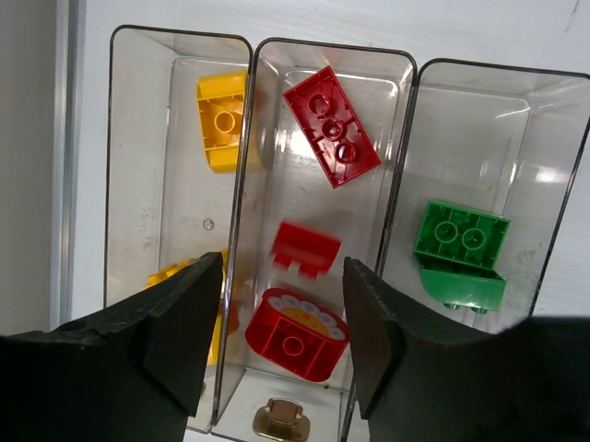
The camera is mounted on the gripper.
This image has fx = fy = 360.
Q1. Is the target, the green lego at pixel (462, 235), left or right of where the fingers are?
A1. right

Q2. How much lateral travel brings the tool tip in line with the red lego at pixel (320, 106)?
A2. 0.020 m to the right

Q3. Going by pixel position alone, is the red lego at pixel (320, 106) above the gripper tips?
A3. yes

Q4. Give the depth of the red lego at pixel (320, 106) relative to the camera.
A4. about 0.215 m

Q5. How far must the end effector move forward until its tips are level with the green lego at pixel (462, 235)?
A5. about 0.047 m

